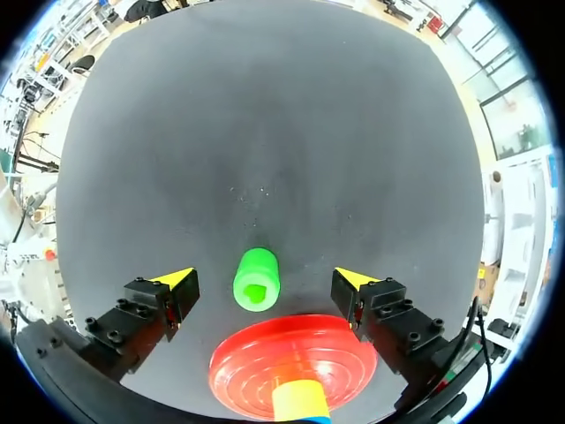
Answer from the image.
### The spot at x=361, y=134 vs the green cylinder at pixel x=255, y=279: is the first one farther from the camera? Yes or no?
yes

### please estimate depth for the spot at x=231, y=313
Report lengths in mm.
Roughly 133 mm.

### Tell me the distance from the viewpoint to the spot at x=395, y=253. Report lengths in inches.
Roughly 5.4 in from the viewpoint.

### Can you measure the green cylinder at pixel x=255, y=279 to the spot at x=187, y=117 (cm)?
Just about 14.3 cm.

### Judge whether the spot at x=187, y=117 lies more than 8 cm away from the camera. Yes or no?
yes

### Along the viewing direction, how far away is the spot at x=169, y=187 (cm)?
Close to 13.7 cm.

